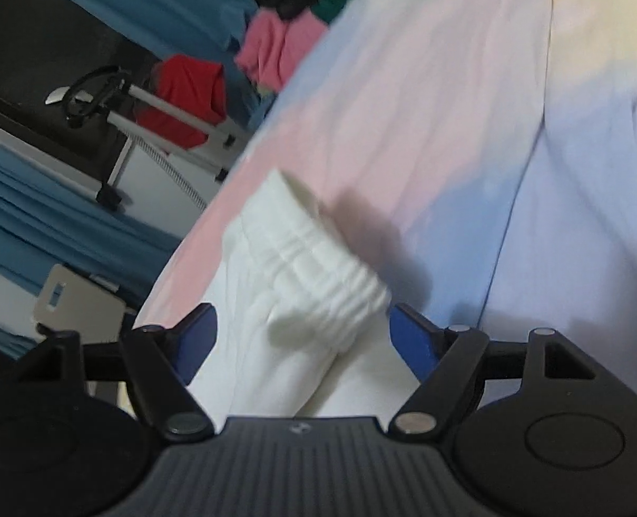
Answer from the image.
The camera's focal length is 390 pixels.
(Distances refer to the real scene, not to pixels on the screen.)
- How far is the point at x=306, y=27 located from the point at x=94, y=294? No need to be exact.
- 132 cm
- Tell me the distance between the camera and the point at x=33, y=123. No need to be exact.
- 147 cm
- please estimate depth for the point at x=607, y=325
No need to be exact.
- 13 cm
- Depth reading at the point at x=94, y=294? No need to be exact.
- 146 cm
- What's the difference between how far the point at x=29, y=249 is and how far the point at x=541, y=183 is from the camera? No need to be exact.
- 141 cm
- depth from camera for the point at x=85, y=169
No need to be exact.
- 167 cm
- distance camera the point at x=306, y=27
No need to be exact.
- 103 cm
